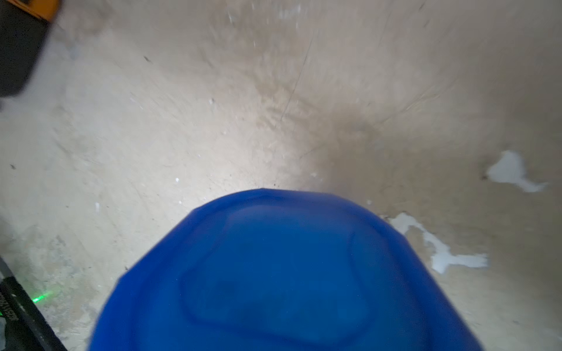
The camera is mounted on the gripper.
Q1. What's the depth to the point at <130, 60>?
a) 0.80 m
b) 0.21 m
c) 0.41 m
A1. b)

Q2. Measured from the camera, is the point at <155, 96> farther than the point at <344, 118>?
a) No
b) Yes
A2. b)

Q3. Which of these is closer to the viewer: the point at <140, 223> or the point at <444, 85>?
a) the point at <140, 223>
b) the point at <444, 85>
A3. b)

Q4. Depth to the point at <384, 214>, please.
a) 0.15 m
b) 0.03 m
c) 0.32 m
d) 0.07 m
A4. a)

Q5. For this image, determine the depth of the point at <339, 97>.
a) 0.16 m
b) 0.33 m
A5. a)

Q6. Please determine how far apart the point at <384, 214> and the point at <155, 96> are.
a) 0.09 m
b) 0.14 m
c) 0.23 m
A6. c)

